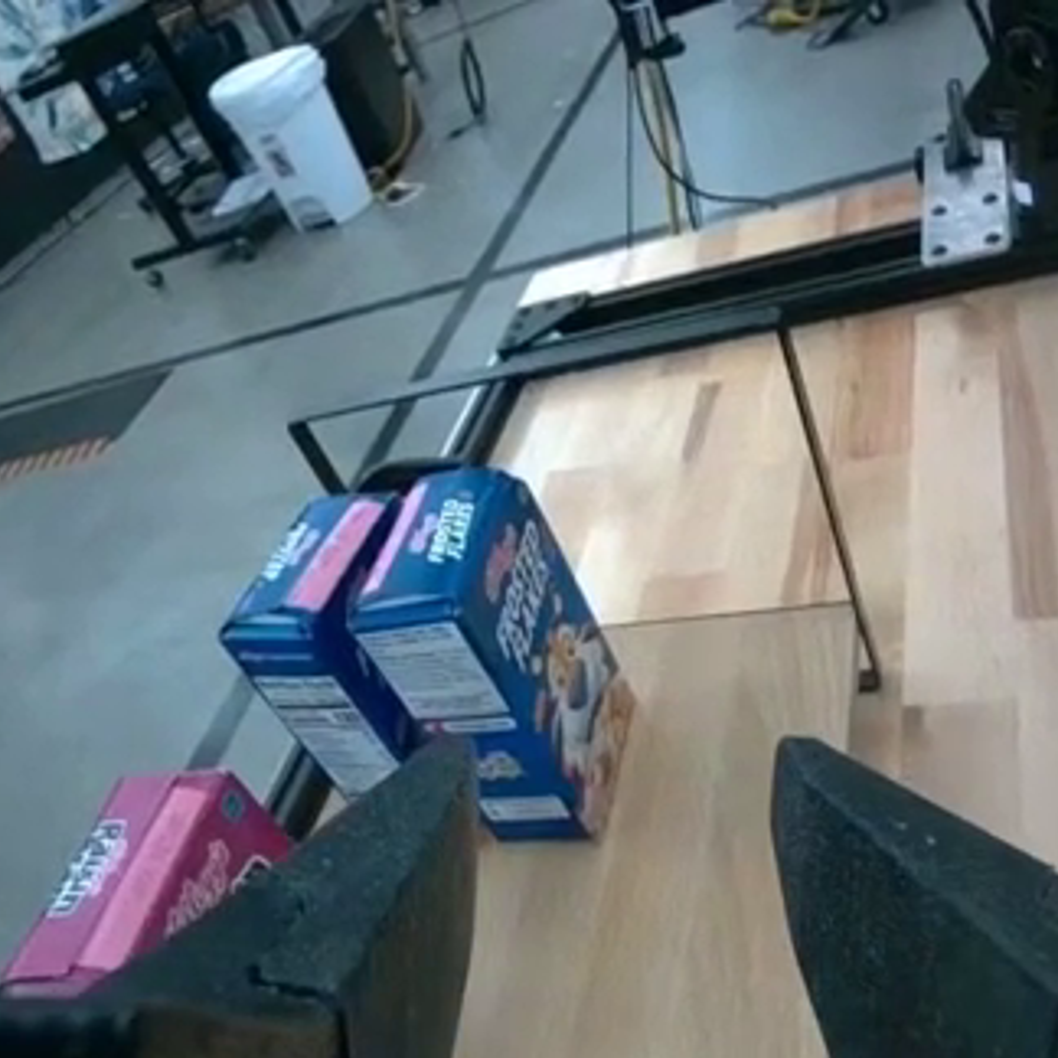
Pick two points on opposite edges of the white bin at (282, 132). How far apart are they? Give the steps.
Physical size ≈ 37.9 cm
Edge pixels: (253, 157), (345, 122)
Size in the image = sqrt((345 - 253)^2 + (157 - 122)^2) = 98 px
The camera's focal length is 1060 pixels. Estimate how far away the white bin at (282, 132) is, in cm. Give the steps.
Distance from the camera = focal length * physical size / size in the image = 1060 * 37.9 / 98 = 409.9 cm
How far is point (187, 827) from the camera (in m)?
0.29
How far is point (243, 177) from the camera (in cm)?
459.9
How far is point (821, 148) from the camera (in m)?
3.05
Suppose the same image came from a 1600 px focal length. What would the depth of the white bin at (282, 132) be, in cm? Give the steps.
Distance from the camera = focal length * physical size / size in the image = 1600 * 37.9 / 98 = 618.8 cm
